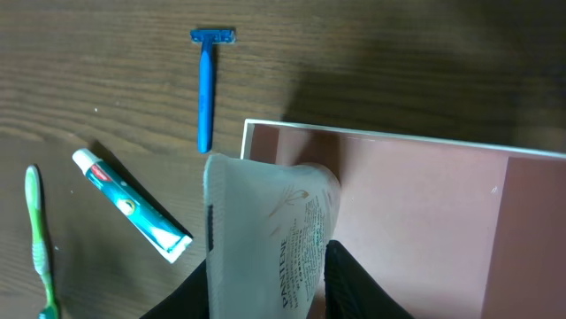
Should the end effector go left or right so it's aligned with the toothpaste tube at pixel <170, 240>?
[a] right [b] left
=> b
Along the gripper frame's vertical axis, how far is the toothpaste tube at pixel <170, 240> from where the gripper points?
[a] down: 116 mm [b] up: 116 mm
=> a
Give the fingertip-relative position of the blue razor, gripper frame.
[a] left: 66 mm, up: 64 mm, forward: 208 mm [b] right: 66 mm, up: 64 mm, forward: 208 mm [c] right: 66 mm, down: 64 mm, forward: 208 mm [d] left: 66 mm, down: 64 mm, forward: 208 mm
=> a
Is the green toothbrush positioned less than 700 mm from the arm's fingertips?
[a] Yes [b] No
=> a
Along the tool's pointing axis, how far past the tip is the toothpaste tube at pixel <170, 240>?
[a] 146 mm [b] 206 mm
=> a
